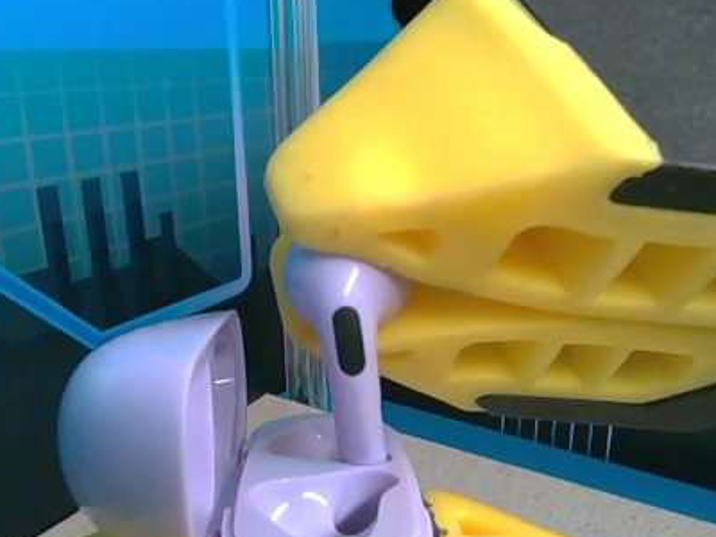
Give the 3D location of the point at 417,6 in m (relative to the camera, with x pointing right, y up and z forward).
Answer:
(0.014, 0.062, 0.167)

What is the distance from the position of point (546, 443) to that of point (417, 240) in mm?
719

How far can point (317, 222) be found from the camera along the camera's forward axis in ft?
0.242

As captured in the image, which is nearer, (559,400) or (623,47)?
(623,47)

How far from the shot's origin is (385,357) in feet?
0.294

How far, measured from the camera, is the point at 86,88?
1.886 ft

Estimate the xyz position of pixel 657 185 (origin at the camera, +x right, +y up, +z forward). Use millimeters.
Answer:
(28, 8, 66)

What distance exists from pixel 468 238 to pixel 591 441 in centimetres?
70.4

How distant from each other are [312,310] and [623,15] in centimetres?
4.8

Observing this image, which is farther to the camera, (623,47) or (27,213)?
(27,213)

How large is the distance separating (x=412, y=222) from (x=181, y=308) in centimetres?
65.5

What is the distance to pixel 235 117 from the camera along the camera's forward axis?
0.729m

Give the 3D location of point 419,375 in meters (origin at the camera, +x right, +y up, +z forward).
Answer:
(0.008, -0.014, 0.093)

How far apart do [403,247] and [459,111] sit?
1.5 centimetres

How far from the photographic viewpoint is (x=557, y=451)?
0.728 m

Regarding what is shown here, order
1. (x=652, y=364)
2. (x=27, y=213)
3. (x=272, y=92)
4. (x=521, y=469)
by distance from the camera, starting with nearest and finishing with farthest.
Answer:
1. (x=652, y=364)
2. (x=27, y=213)
3. (x=521, y=469)
4. (x=272, y=92)

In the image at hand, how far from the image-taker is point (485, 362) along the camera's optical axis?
9.5 cm

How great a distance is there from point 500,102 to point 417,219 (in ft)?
0.047

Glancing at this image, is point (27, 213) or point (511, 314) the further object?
point (27, 213)

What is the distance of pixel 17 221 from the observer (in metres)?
0.536

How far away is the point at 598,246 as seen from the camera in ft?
0.243

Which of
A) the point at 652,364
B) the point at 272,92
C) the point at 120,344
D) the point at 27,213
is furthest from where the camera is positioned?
the point at 272,92

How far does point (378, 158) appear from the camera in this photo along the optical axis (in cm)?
7.4
